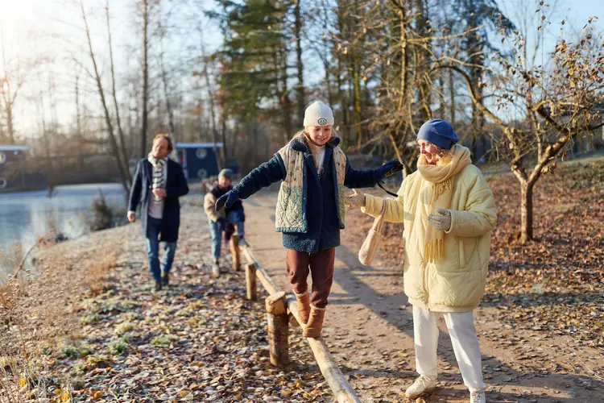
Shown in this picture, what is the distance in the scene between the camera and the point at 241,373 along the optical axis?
15.0 feet

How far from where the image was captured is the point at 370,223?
12562mm

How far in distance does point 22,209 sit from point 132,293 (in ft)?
72.6

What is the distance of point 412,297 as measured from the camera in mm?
3453

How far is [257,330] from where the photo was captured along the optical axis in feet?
18.9

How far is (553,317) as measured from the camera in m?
5.14

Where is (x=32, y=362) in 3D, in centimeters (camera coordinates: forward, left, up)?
(453, 254, -152)

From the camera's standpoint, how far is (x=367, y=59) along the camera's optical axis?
374 inches

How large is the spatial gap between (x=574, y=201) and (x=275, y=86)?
16.8 m

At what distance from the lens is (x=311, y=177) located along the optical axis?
3900 mm

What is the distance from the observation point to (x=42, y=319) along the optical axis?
5469 millimetres

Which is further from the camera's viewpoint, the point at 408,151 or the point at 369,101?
the point at 369,101

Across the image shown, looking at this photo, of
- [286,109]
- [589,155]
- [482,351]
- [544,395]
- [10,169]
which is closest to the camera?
[544,395]

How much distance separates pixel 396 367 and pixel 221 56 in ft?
73.1

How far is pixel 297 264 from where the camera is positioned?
4.04 metres

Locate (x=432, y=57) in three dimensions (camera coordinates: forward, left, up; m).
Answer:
(7.79, -2.11, 2.33)

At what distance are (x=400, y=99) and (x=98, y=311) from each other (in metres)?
5.72

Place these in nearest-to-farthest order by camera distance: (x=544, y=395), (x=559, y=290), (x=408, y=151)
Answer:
(x=544, y=395) → (x=559, y=290) → (x=408, y=151)

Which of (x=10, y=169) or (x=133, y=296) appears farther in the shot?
(x=10, y=169)

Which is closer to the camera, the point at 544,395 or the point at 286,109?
the point at 544,395

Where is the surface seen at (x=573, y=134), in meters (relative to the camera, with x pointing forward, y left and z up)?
(6.06, -3.43, 0.85)

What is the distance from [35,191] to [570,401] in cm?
4021

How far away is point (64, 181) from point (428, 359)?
43.5 meters
